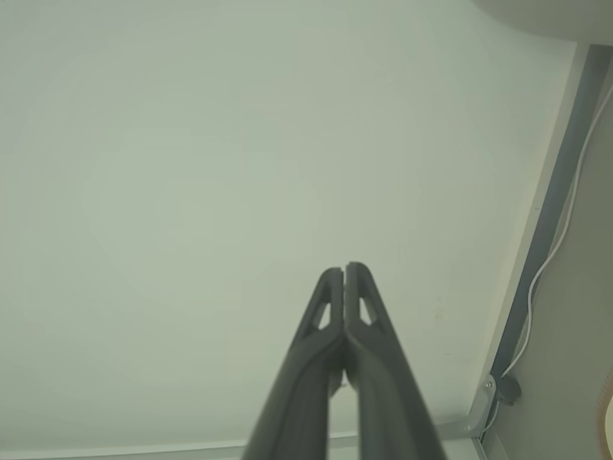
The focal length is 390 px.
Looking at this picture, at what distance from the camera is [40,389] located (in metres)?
0.773

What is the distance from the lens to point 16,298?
2.206 feet

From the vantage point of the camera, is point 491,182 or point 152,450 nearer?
point 491,182

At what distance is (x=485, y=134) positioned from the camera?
607 millimetres

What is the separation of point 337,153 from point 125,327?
0.485m

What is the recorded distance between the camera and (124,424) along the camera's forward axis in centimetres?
84.3

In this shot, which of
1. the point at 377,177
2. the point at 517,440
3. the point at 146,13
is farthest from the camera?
the point at 517,440

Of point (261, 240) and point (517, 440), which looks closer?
point (261, 240)

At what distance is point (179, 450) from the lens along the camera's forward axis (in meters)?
0.891

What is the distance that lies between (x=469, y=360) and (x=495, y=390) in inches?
4.30

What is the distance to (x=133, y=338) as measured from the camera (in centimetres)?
74.1

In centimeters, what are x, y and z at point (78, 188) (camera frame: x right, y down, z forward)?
(-33.2, -6.2, 59.5)

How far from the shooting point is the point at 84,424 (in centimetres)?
83.3

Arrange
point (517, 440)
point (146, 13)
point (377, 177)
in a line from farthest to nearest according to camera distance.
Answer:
point (517, 440), point (377, 177), point (146, 13)

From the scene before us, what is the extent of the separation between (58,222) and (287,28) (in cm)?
44.8

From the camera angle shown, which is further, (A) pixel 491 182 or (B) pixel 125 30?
(A) pixel 491 182

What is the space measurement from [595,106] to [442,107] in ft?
0.823

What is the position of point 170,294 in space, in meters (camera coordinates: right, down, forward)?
(-0.230, 0.110, 0.695)

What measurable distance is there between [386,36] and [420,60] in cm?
6.1

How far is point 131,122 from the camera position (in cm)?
55.2

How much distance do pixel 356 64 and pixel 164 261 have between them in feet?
1.419

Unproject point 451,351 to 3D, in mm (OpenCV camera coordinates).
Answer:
(315, 265, 841)

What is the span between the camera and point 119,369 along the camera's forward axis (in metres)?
0.764
